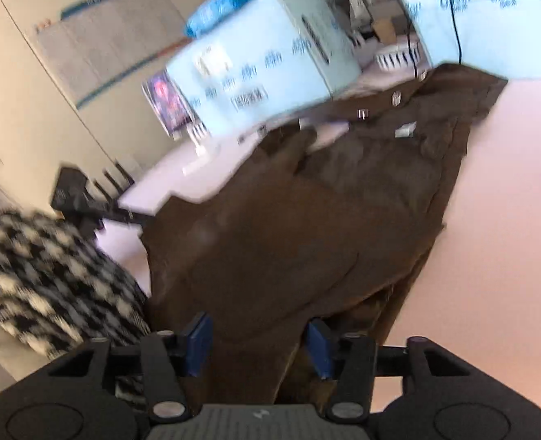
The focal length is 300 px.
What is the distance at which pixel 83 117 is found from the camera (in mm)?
1633

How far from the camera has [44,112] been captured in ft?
4.740

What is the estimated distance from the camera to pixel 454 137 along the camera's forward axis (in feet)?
0.904

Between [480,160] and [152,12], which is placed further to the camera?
[152,12]

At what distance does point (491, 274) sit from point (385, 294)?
7.9cm

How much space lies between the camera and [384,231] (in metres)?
0.234

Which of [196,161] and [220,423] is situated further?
[196,161]

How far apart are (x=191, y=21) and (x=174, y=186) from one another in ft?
1.337

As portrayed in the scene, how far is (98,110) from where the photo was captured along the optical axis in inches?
67.18

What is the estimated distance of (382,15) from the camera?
1.874 metres

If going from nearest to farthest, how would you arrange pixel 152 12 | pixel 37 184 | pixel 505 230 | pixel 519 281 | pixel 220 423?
pixel 220 423 → pixel 519 281 → pixel 505 230 → pixel 37 184 → pixel 152 12

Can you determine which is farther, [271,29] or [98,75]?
[98,75]

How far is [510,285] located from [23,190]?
2079 millimetres

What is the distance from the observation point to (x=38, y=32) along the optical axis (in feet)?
4.247

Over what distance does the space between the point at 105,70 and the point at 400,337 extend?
2244mm

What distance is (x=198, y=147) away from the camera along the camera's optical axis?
779 millimetres

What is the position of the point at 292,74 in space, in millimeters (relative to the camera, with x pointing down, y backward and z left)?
(-318, -616, -50)

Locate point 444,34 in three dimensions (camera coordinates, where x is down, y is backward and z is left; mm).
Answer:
(-302, -364, -278)

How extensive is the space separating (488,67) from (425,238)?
15.26 inches

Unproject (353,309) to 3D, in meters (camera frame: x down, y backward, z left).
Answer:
(0.059, -0.193, -0.056)

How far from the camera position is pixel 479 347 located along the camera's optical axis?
13.7 centimetres

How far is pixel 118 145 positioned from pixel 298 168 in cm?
183.5

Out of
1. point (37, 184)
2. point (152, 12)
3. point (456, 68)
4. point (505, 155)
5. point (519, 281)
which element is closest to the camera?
point (519, 281)
